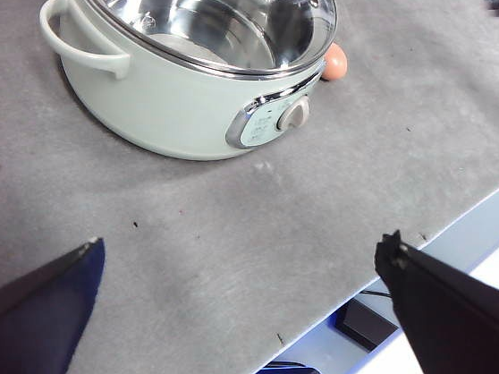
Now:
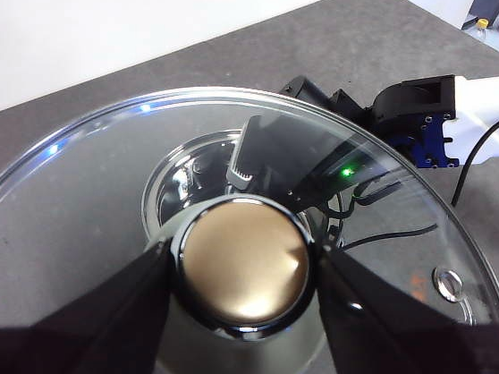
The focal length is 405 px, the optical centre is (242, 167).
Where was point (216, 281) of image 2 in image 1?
out of view
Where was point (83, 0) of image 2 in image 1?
out of view
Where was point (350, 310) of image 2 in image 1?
on the gripper
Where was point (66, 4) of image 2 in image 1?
out of view
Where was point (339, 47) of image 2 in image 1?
out of view
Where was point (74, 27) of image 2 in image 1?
out of view
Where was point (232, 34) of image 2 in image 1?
out of view
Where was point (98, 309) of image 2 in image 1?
on the gripper
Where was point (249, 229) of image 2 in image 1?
out of view
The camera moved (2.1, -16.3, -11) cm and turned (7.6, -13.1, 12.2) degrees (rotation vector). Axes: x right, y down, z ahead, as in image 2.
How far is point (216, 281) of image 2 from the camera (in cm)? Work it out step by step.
Same point in image 1: out of view, so can't triangulate
Estimated depth ≈ 11.0 cm
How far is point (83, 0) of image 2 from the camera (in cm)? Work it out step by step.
Same point in image 1: out of view, so can't triangulate
Estimated depth ≈ 71.7 cm
